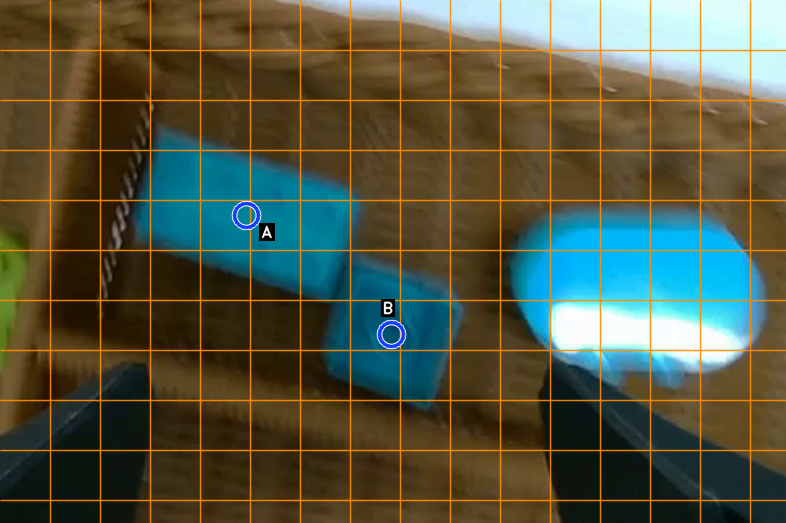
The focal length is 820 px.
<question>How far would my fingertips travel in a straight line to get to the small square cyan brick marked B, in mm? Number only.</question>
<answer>90</answer>
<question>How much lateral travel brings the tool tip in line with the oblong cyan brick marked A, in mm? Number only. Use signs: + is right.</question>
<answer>-30</answer>
